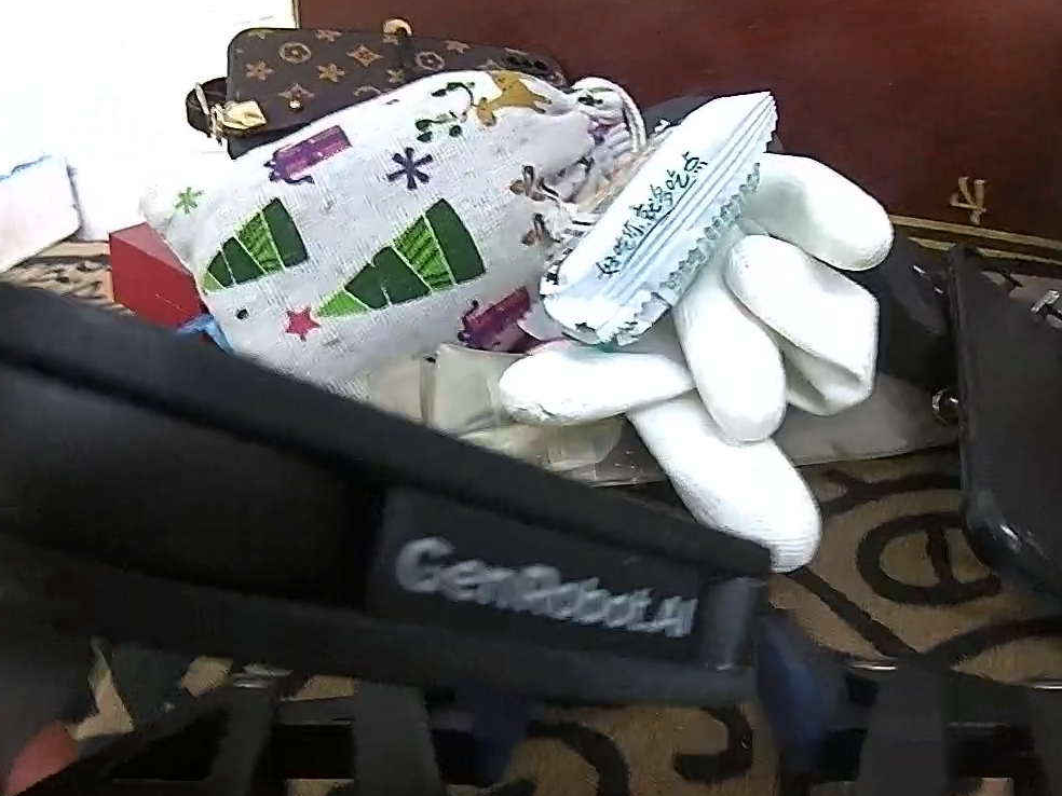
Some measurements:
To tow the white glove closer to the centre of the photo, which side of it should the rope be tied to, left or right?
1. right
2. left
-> 2
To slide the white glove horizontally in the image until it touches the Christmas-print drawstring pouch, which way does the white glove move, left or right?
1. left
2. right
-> 1
